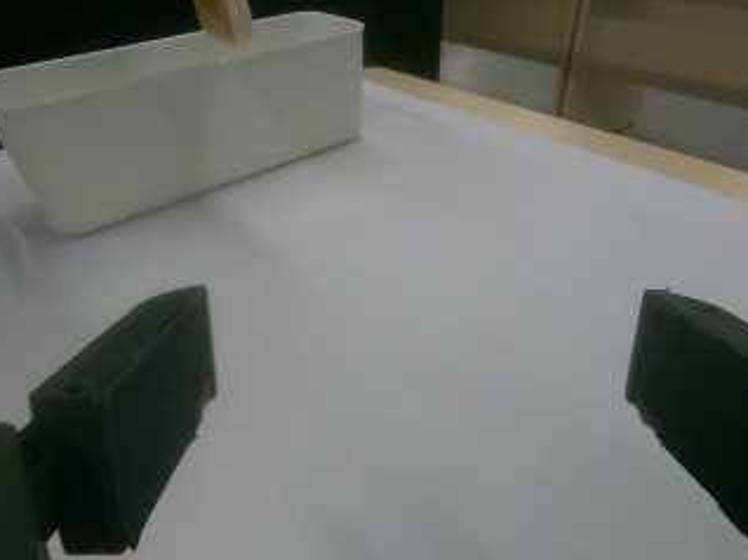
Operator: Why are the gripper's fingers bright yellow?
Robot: They are dark, not bright yellow.
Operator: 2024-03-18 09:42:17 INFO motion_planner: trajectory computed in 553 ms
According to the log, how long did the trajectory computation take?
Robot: 553 ms
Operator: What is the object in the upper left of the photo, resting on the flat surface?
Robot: A white plastic container
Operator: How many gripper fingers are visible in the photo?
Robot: There are two gripper fingers visible.
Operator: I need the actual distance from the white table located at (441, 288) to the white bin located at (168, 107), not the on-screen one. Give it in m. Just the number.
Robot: 0.220
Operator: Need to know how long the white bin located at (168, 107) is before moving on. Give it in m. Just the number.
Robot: 0.258
